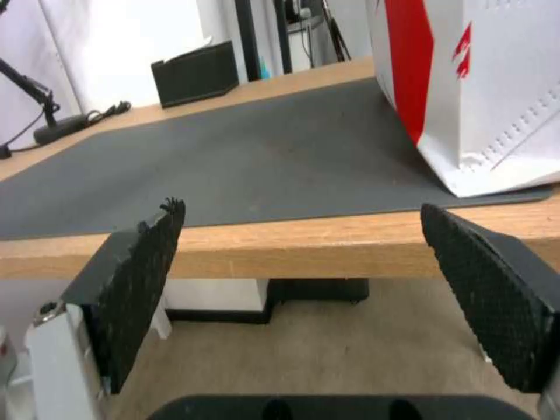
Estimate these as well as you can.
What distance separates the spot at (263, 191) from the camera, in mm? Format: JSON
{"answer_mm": 304}
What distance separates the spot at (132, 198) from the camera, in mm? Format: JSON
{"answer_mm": 361}
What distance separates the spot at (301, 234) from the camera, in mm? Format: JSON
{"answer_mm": 242}
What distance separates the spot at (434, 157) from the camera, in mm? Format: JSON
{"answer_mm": 238}
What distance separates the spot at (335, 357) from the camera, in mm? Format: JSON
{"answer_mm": 1041}
